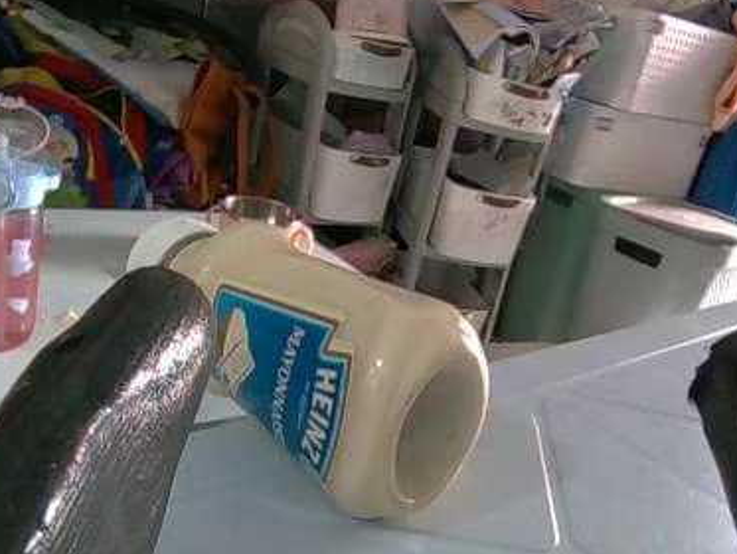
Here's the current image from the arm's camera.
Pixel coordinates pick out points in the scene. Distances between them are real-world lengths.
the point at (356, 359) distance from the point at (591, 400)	0.106 meters
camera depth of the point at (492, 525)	0.206 meters
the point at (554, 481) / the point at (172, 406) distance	0.170 meters
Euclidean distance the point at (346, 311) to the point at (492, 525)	0.072 meters
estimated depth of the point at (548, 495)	0.221 meters
